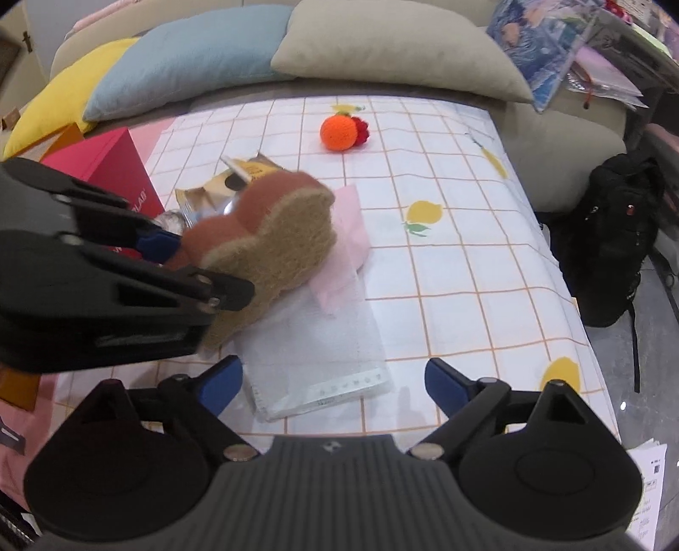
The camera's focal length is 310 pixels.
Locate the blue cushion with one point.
(187, 54)

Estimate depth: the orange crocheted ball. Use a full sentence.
The orange crocheted ball has a depth from the camera of 32.4 cm.

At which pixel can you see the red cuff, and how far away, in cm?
I can't see the red cuff here.

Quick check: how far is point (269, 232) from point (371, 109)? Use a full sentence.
The actual distance between point (269, 232) and point (371, 109) is close to 33.8 cm.

